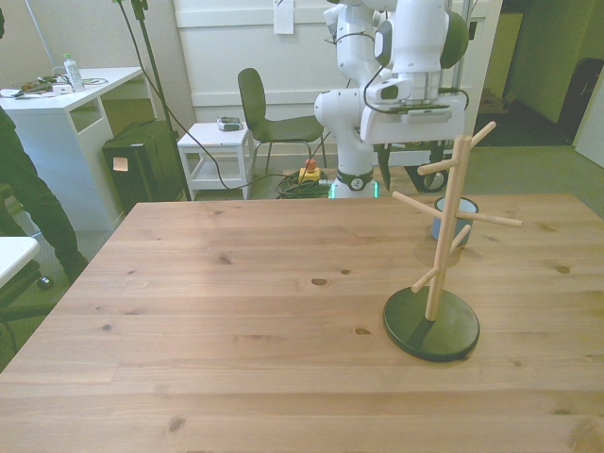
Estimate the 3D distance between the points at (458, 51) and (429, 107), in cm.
13.3
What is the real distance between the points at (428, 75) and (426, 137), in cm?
11.7
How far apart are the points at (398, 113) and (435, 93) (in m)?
0.071
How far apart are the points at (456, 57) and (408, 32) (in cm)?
15.3
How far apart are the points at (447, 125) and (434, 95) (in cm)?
7.2
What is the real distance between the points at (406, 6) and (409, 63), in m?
0.090
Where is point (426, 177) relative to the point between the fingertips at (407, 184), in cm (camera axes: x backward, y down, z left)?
0.2, -1.4, -3.9
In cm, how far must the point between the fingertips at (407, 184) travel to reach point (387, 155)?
8.4
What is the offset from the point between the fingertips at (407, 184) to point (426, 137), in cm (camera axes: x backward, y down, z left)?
5.6, -8.5, -2.0
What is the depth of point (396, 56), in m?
0.659
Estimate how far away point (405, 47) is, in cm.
63.2
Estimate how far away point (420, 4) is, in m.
0.599
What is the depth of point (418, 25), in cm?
60.8
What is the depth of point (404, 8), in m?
0.617
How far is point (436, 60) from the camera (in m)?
0.637
